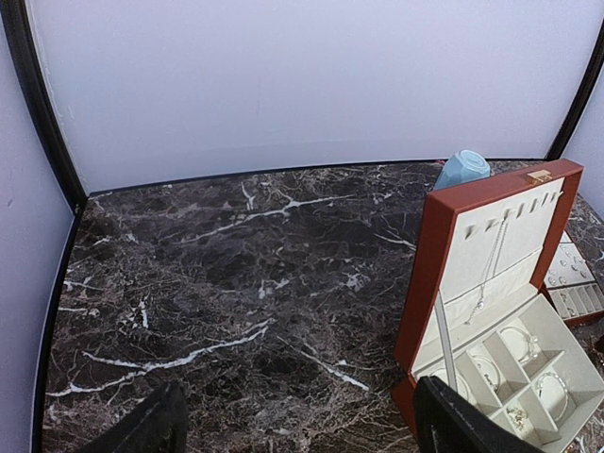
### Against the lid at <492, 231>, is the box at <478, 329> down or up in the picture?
down

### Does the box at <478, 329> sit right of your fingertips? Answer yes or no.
yes

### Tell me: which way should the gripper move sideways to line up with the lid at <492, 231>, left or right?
right

